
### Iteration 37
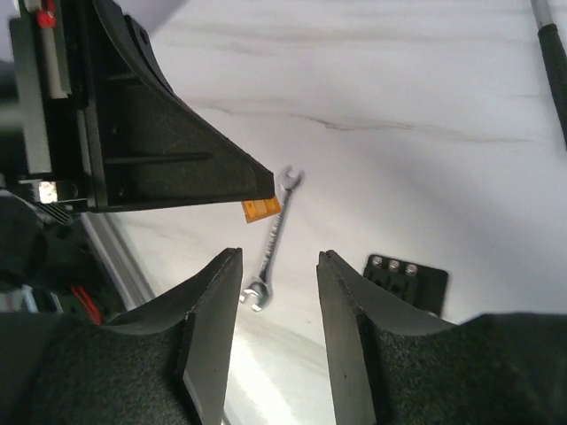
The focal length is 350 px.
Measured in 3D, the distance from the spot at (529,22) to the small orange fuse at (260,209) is 367 mm.
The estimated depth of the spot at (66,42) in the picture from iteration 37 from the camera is 146 mm.
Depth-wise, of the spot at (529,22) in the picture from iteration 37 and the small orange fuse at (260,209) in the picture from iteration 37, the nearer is the small orange fuse at (260,209) in the picture from iteration 37.

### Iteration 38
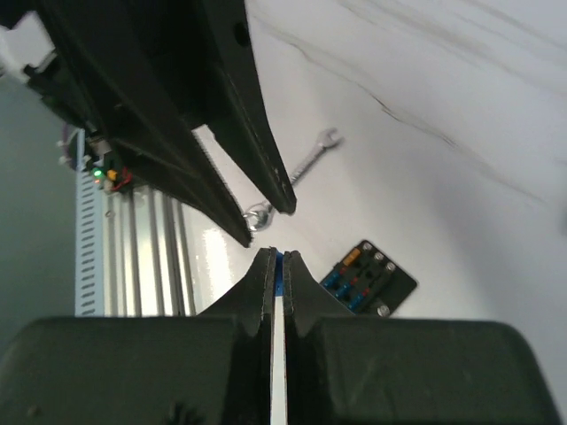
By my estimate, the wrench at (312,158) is 418 mm from the camera.
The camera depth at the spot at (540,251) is 323 mm.
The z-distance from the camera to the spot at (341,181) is 400 mm.
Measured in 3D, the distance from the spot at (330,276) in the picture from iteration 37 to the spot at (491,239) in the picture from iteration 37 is 243 mm.
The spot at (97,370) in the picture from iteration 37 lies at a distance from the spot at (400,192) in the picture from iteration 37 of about 328 mm.

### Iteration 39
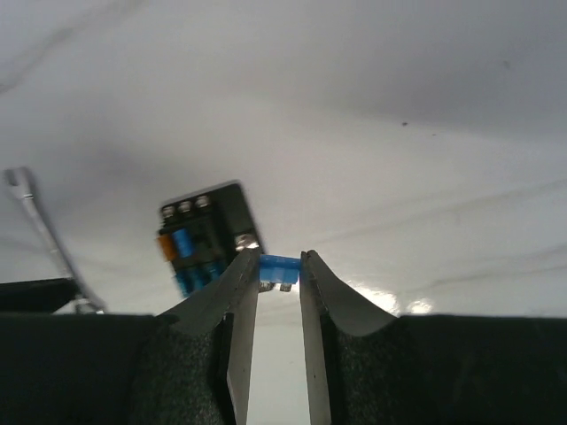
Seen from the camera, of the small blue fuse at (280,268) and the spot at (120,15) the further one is the spot at (120,15).
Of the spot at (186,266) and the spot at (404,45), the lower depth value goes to the spot at (404,45).
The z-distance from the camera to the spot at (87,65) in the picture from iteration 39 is 253 mm.

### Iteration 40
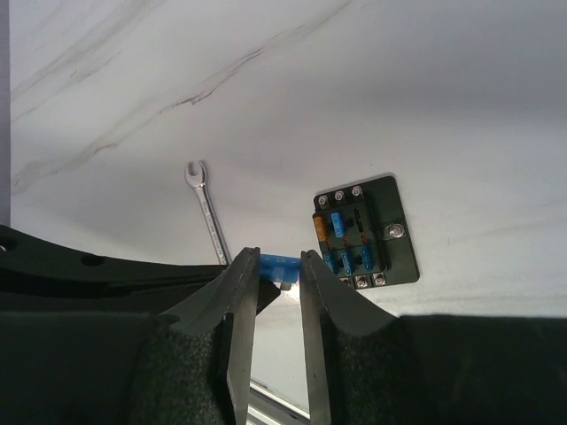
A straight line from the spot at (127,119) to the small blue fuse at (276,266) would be 347 mm long.
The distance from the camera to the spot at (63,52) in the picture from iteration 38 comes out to 130 mm.
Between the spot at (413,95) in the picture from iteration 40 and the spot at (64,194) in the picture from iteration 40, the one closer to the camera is the spot at (413,95) in the picture from iteration 40.
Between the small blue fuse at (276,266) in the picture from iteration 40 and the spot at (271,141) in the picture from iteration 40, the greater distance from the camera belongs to the spot at (271,141) in the picture from iteration 40.
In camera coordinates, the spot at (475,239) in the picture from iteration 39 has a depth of 225 mm.
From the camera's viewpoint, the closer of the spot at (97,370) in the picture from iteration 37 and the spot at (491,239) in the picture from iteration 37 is the spot at (97,370) in the picture from iteration 37.
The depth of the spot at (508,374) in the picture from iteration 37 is 31 mm.
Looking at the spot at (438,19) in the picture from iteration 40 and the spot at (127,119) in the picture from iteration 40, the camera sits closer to the spot at (438,19) in the picture from iteration 40.
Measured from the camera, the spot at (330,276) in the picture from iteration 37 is 114 mm away.
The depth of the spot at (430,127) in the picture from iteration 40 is 254 mm.
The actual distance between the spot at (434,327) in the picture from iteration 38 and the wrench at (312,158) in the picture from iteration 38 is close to 393 mm.
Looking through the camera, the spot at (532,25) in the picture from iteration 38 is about 412 mm away.
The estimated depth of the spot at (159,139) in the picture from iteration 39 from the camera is 256 mm.
